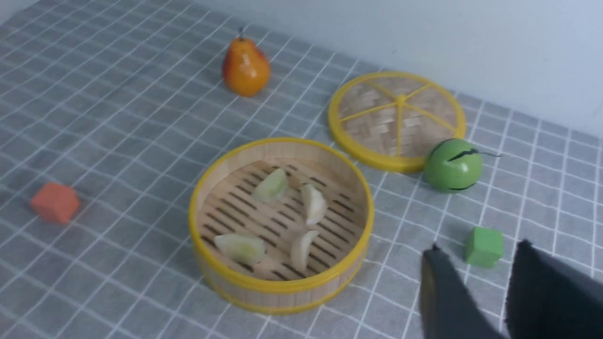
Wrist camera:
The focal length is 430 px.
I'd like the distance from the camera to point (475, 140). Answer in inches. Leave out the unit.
27.0

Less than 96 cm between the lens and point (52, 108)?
Yes

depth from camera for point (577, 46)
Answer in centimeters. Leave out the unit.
62.3

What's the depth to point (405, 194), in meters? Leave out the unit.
0.613

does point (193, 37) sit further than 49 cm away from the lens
Yes

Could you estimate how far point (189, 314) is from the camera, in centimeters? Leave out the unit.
48.1

